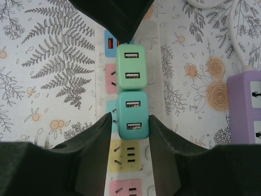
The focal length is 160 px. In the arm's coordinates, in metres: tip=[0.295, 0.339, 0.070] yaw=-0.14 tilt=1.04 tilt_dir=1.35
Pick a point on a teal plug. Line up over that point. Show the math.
Teal plug: at (132, 116)
Going straight down, the gripper lands at: (129, 117)
Gap right in the image ≈ 0.000 m
Gap up in the image ≈ 0.000 m
Image right, in the arm's axes = (cos(yaw), sin(yaw)) = (cos(-0.14), sin(-0.14)) = (0.990, -0.140)
Image up, in the arm's axes = (-sin(yaw), cos(yaw)) = (0.140, 0.990)
Move = gap right × image right + gap up × image up = 0.000 × (0.990, -0.140) + 0.000 × (0.140, 0.990) = (0.000, 0.000) m
New position = tip + move = (0.295, 0.339) + (0.000, 0.000) = (0.295, 0.339) m
Distance to move = √(0.000² + 0.000²) = 0.000 m
Lined up to begin with (within 0.02 m)? 0.000 < 0.02, so yes
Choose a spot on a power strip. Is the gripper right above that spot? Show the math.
Power strip: at (100, 61)
Going straight down, the gripper lands at: (129, 117)
Gap right in the image ≈ -0.030 m
Gap up in the image ≈ 0.063 m
Image right, in the arm's axes = (cos(yaw), sin(yaw)) = (cos(-0.14), sin(-0.14)) = (0.990, -0.140)
Image up, in the arm's axes = (-sin(yaw), cos(yaw)) = (0.140, 0.990)
Move = gap right × image right + gap up × image up = -0.030 × (0.990, -0.140) + 0.063 × (0.140, 0.990) = (-0.021, 0.067) m
New position = tip + move = (0.295, 0.339) + (-0.021, 0.067) = (0.274, 0.406) m
Distance to move = √((-0.021)² + 0.067²) = 0.070 m
Lined up (within 0.02 m)? 0.070 ≥ 0.02, so no
